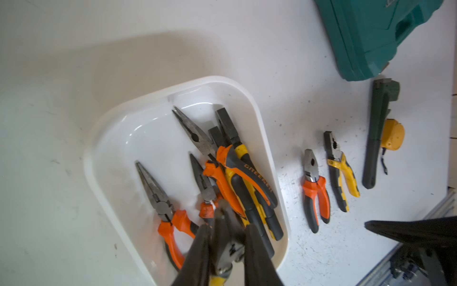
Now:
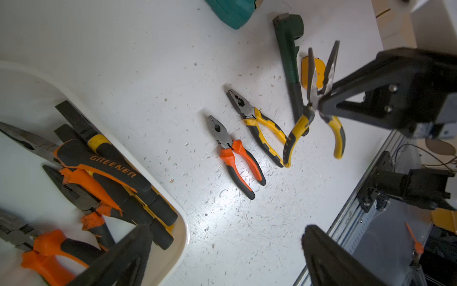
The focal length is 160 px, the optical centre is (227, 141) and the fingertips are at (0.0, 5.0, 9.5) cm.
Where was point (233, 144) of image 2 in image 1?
[319, 180]
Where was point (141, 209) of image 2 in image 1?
[258, 219]
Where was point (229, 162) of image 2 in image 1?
[311, 194]
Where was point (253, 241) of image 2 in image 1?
[301, 270]
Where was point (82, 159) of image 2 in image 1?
[239, 164]
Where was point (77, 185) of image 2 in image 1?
[215, 180]
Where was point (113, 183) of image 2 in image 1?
[244, 189]
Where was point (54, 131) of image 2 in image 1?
[208, 130]
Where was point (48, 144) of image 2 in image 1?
[209, 141]
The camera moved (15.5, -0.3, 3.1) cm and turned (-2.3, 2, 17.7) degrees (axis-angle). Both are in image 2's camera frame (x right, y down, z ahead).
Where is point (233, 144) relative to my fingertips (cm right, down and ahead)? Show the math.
In image 1: (319, 180)
Lens distortion: small
Corrected for the turn = (319, 180) rotated by (2.3, -2, -17.7) degrees = (318, 145)
Disparity in x = 318 - 233 = 85 px
Pixels from centre = 318 - 227 = 91 px
Depth = (focal length * move right - pixels from centre * move ahead) / disparity = (160 * 15.5 - 91 * 3.1) / 85 = (2480 - 282.1) / 85 = 2197.9 / 85 = 25.9 cm
Right of the camera = (x - centre x) * depth / focal length = (233 - 227) * 25.9 / 160 = 1.0 cm
Down from the camera = (y - centre y) * depth / focal length = (144 - 141) * 25.9 / 160 = 0.5 cm
From the fingertips = (right, down, depth) - fingertips = (1.0, 0.5, 25.9) - (0.0, 5.0, 9.5) = (1.0, -4.5, 16.4) cm
Between the fingers? no
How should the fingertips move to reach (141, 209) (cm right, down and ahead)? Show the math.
In image 1: (258, 219)
Lens distortion: small
Corrected for the turn = (258, 219) rotated by (2.3, -2, -17.7) degrees = (273, 199)
Disparity in x = 273 - 141 = 132 px
Pixels from centre = 273 - 227 = 46 px
Depth = (focal length * move right - pixels from centre * move ahead) / disparity = (160 * 15.5 - 46 * 3.1) / 132 = (2480 - 142.6) / 132 = 2337.4 / 132 = 17.7 cm
Right of the camera ~ -9.6 cm
Down from the camera ~ 7.0 cm
From the fingertips = (right, down, depth) - fingertips = (-9.6, 7.0, 17.7) - (0.0, 5.0, 9.5) = (-9.6, 2.0, 8.2) cm
Between the fingers? no
